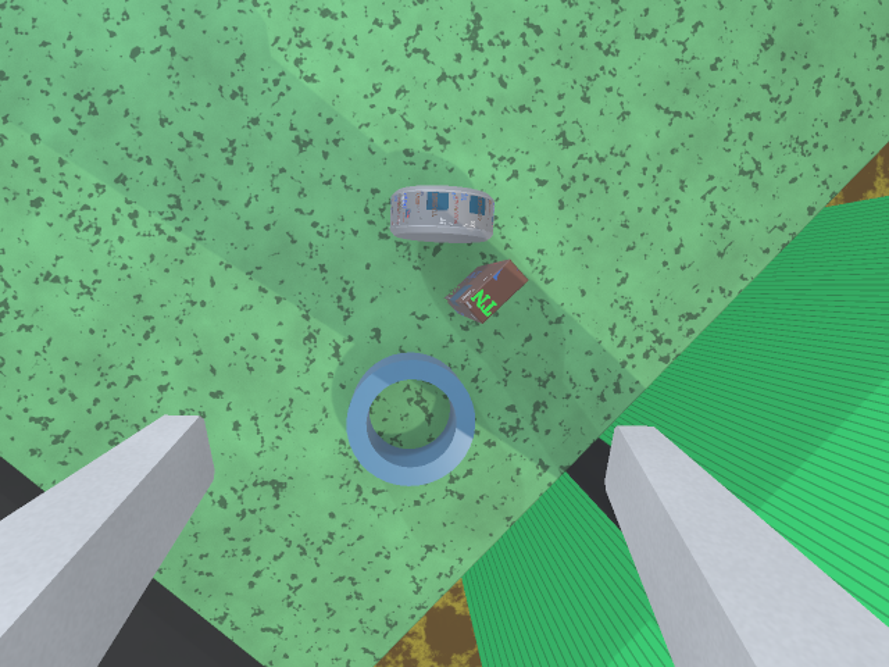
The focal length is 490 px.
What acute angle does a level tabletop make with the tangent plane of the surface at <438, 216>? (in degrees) 9
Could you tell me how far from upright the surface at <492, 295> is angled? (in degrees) 90
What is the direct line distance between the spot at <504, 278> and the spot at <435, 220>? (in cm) 8
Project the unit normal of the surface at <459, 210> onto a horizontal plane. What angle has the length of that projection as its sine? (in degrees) 12
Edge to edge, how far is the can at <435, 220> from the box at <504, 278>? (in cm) 2
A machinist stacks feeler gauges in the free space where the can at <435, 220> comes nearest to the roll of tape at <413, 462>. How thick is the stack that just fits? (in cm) 10
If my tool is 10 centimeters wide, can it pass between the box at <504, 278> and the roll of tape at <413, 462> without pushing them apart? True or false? false
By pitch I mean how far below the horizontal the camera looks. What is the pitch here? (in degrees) 82
